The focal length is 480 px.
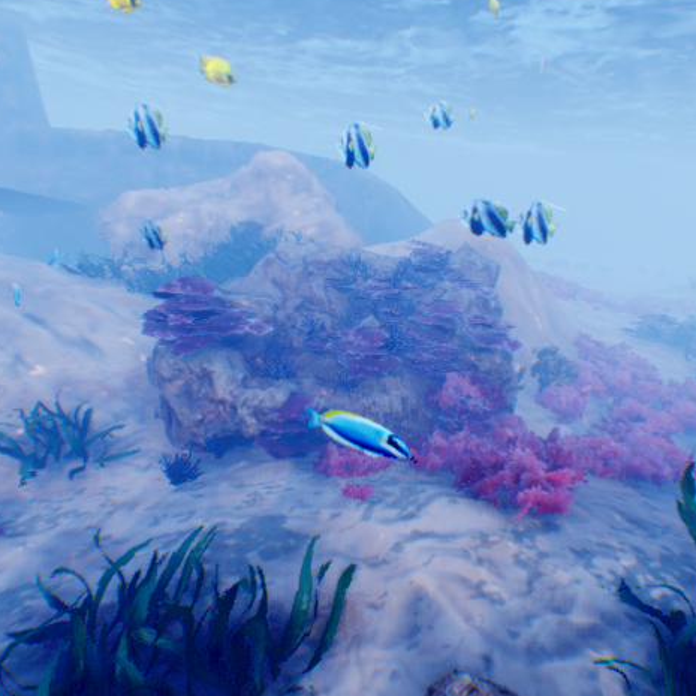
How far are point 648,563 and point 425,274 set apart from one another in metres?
8.37

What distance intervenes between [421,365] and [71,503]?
6112 mm

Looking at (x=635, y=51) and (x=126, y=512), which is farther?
(x=635, y=51)

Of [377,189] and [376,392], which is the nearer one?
[376,392]

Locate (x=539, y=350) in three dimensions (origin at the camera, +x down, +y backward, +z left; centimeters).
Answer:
(4, -1320, -540)

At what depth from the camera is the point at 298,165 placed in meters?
17.1

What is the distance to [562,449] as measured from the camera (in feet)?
19.6

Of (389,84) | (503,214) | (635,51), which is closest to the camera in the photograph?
(503,214)

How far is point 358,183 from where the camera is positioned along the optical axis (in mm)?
24212

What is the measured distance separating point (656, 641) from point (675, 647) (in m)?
0.54

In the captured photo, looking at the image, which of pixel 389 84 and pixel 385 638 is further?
pixel 389 84

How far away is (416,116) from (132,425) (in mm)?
41442

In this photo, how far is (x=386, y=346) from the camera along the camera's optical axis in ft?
30.1

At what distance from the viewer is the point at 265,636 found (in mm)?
3455

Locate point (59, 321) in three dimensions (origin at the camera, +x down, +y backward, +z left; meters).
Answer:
(-0.63, -10.58, 6.13)

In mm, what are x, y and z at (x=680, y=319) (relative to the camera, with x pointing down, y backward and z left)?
(-1535, -23883, -17287)

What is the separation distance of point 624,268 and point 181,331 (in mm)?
55279

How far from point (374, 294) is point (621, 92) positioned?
95.6 ft

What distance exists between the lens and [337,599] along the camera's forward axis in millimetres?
3898

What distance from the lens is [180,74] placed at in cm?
3546

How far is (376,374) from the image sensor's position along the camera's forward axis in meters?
9.16

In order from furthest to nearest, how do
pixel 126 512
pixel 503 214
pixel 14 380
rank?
pixel 14 380
pixel 126 512
pixel 503 214

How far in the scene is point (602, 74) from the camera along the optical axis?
25163mm
